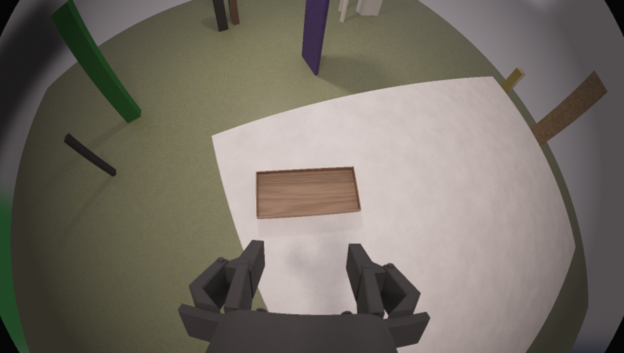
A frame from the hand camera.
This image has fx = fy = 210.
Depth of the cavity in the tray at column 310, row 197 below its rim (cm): 1.4
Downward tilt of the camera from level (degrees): 67
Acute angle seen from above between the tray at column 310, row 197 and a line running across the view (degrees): 6
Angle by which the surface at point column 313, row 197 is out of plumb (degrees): 90
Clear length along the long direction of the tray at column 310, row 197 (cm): 20.7
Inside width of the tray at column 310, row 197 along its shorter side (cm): 9.5
